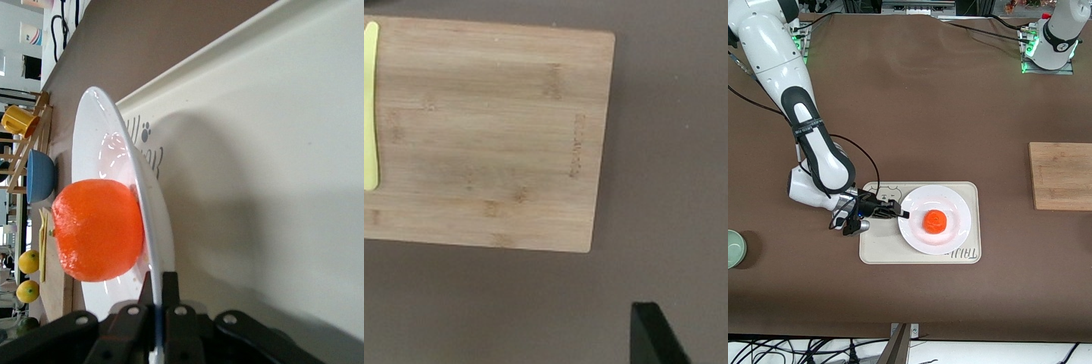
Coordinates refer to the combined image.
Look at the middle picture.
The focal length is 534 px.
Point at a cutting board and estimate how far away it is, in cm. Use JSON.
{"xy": [462, 135], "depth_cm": 54.1}
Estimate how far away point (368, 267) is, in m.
0.590
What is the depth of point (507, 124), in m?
0.538
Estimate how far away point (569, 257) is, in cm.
58.8
